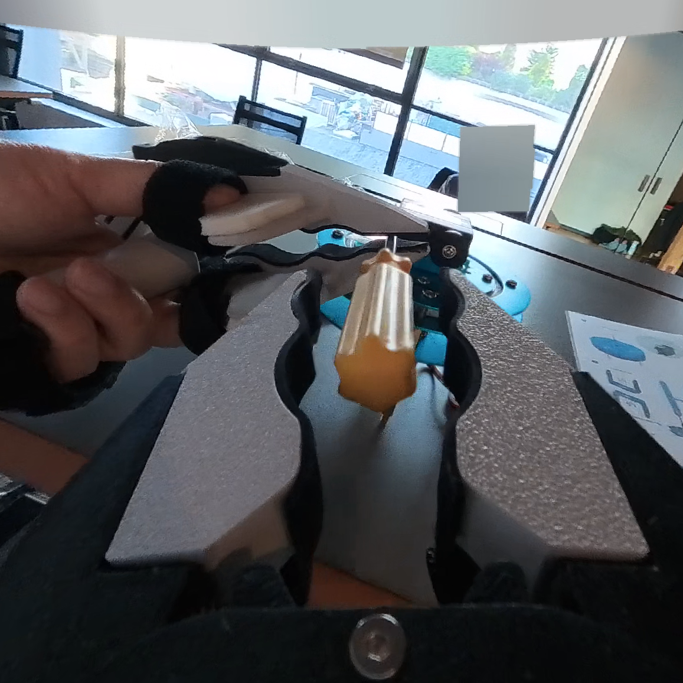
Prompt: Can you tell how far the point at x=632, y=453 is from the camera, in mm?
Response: 73 mm.

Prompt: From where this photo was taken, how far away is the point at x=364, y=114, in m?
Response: 3.593 m.

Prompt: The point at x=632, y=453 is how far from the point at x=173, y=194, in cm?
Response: 16.3 cm.

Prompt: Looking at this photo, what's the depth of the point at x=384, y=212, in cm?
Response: 18.4 cm.

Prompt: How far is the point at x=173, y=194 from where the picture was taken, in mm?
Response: 175 mm.

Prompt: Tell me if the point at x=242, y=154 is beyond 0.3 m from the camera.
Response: Nope.

